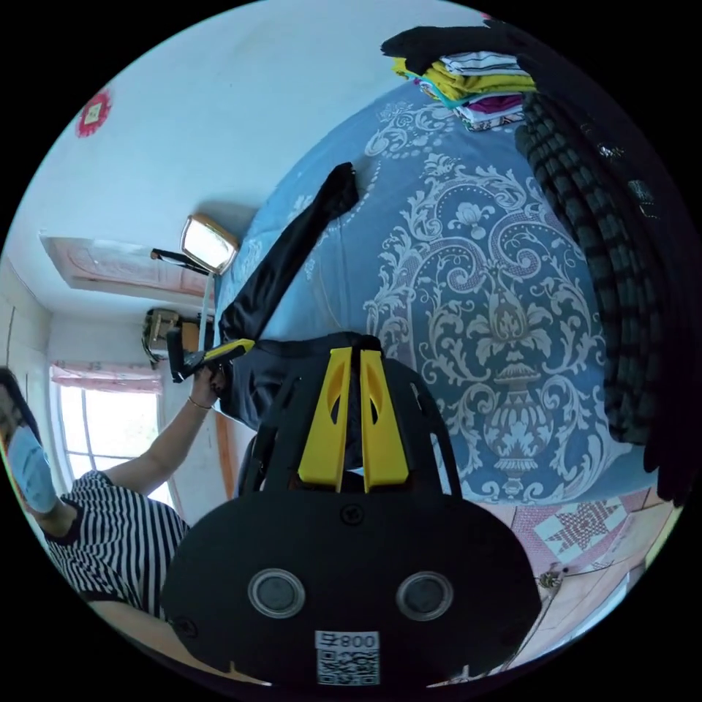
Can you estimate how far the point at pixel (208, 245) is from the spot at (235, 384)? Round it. ~0.78 m
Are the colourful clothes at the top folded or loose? They are folded and stacked in a pile.
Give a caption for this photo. A person uses hand-held grippers to handle dark clothing on a bed with a blue patterned cover.
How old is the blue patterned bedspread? Can't tell from the photo.
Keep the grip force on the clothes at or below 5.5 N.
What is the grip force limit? 5.5 N
